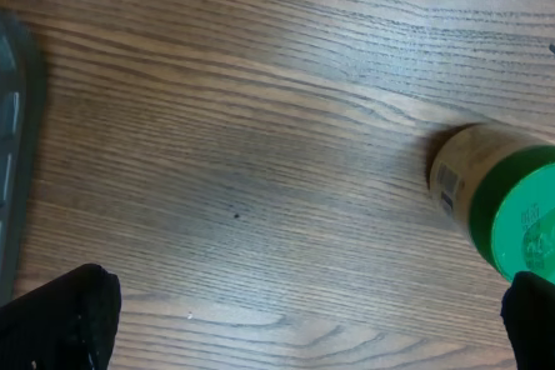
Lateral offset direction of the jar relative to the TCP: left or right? Right
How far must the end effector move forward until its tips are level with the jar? About 75 millimeters
